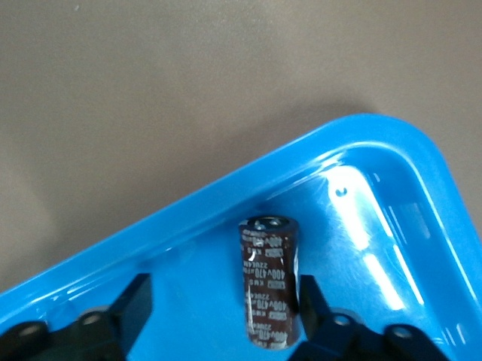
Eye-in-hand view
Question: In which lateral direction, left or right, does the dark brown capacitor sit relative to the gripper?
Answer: right

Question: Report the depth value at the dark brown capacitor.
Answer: 13.6 cm

